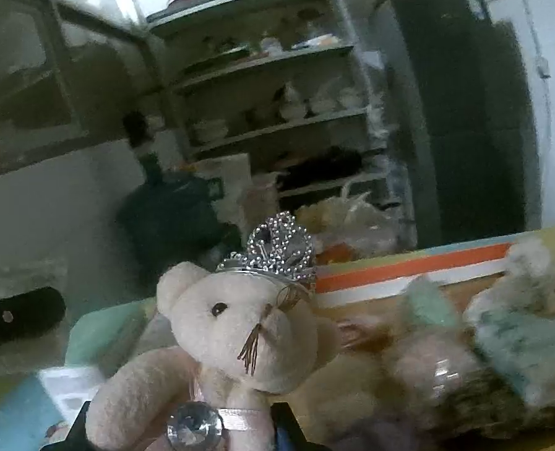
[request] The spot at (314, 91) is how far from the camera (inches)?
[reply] 79.4 in
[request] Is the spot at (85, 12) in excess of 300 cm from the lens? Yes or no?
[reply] no
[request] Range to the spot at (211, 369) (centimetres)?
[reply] 10.0 cm
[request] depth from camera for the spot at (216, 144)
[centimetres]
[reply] 192.6 cm
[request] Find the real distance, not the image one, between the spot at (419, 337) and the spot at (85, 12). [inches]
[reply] 64.3 in
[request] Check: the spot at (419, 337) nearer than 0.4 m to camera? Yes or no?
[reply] yes
